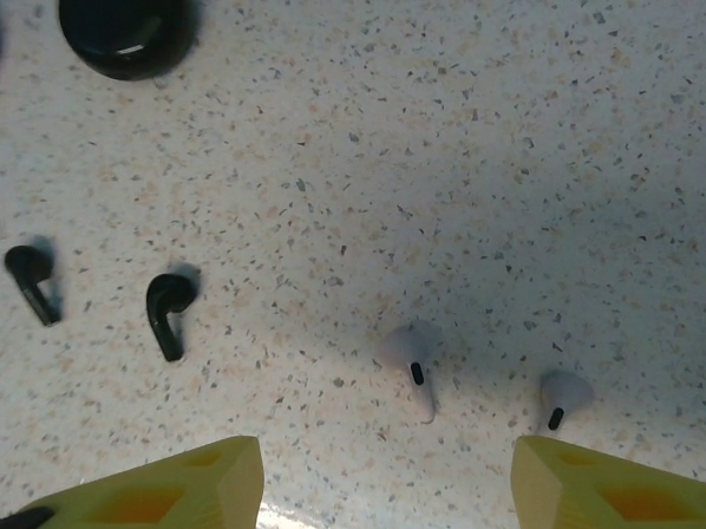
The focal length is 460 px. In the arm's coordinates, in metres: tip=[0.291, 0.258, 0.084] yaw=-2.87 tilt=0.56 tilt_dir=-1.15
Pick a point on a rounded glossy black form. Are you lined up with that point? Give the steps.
Rounded glossy black form: at (130, 40)
Where the gripper would land: (405, 404)
Gap right in the picture ≈ -0.096 m
Gap up in the picture ≈ 0.132 m
Picture right, in the arm's axes = (cos(yaw), sin(yaw)) = (cos(-2.87), sin(-2.87)) = (-0.963, -0.268)
Picture up, in the arm's axes = (-sin(yaw), cos(yaw)) = (0.268, -0.963)
Move = gap right * picture right + gap up * picture up = -0.096 * (-0.963, -0.268) + 0.132 * (0.268, -0.963) = (0.128, -0.101) m
Target = tip + move = (0.291, 0.258) + (0.128, -0.101) = (0.419, 0.157) m
Distance to move = sqrt(0.128^2 + (-0.101)^2) = 0.163 m
Lined up (within 0.02 m)? 0.163 >= 0.02, so no
